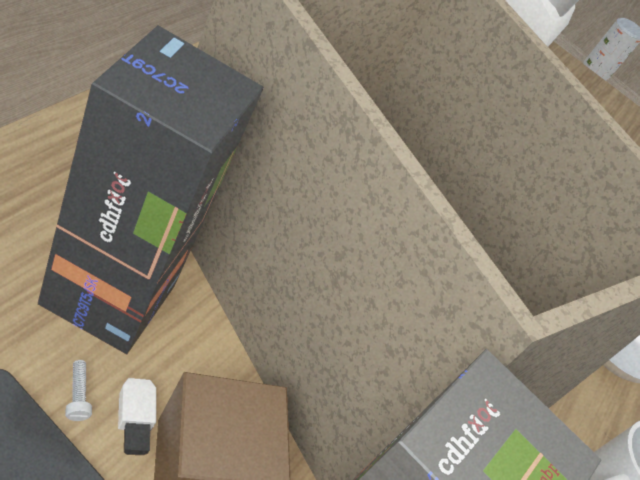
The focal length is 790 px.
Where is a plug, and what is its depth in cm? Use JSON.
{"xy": [137, 415], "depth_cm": 48.6}
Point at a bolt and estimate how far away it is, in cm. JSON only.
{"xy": [79, 394], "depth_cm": 48.3}
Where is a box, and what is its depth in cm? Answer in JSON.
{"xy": [142, 183], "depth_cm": 41.9}
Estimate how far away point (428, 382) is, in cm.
41.8
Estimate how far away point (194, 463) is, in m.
0.426
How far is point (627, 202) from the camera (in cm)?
51.7
